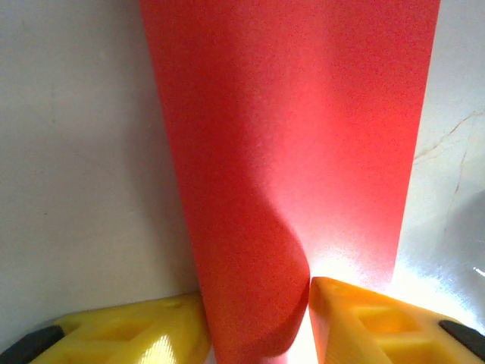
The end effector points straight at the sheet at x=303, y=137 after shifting 1.2 centimeters right and 5.1 centimeters up.
